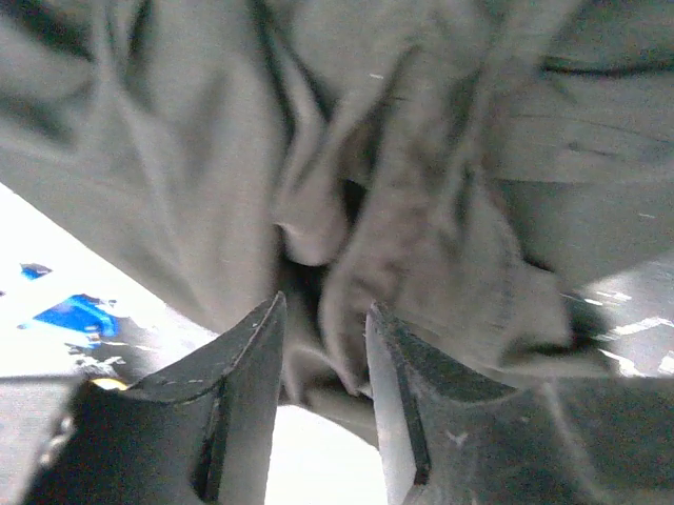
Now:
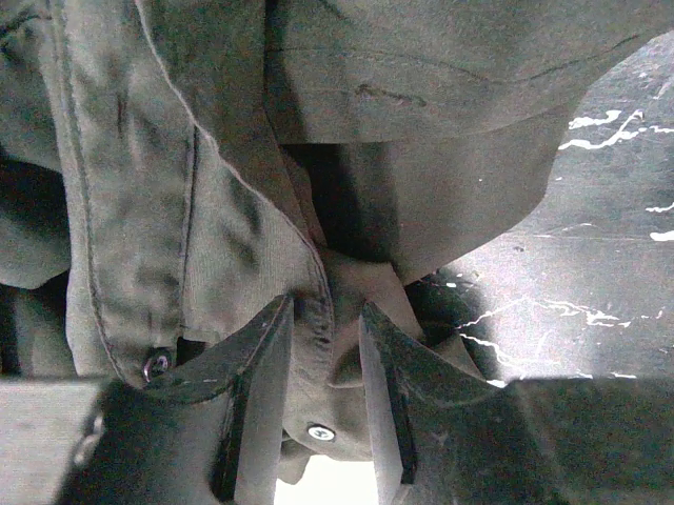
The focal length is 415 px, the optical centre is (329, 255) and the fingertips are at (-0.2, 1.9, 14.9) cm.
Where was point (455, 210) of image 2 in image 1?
[618, 238]
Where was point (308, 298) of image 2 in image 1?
[493, 291]
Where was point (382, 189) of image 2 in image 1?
[562, 218]
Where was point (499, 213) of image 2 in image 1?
[655, 243]
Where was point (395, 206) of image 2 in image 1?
[570, 231]
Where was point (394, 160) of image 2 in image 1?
[577, 197]
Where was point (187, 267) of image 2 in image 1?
[413, 263]
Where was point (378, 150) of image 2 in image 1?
[566, 189]
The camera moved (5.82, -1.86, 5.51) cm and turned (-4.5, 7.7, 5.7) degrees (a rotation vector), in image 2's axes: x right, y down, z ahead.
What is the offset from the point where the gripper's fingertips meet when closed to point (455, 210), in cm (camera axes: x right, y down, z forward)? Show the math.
Same point in image 1: (618, 238)
Lens distortion: small
Corrected for the turn = (618, 238) rotated by (4.5, -7.7, -5.7) degrees = (540, 184)
Shift in x = 540 - 455 = 85 px
Pixels from centre = 540 - 329 = 211 px
Depth = (focal length * move right - pixels from centre * move ahead) / shift = (415 * 5.82 - 211 * 5.51) / 85 = (2415.3 - 1162.61) / 85 = 1252.69 / 85 = 14.7 cm
Right of the camera = (x - centre x) * depth / focal length = (455 - 329) * 14.7 / 415 = 4.5 cm
Down from the camera = (y - centre y) * depth / focal length = (210 - 255) * 14.7 / 415 = -1.6 cm
Offset = (right, down, depth) - fingertips = (4.5, -1.6, 14.7) - (-0.2, 1.9, 14.9) = (4.7, -3.5, -0.2) cm
Between the fingers? no
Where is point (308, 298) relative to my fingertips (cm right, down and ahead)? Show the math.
Same point in image 1: (493, 291)
Lens distortion: small
Corrected for the turn = (493, 291) rotated by (4.5, -7.7, -5.7) degrees = (432, 244)
Shift in x = 432 - 308 = 124 px
Pixels from centre = 432 - 329 = 103 px
Depth = (focal length * move right - pixels from centre * move ahead) / shift = (415 * 5.82 - 103 * 5.51) / 124 = (2415.3 - 567.53) / 124 = 1847.77 / 124 = 14.9 cm
Right of the camera = (x - centre x) * depth / focal length = (308 - 329) * 14.9 / 415 = -0.8 cm
Down from the camera = (y - centre y) * depth / focal length = (298 - 255) * 14.9 / 415 = 1.5 cm
Offset = (right, down, depth) - fingertips = (-0.8, 1.5, 14.9) - (-0.2, 1.9, 14.9) = (-0.6, -0.4, 0.0) cm
Between the fingers? yes
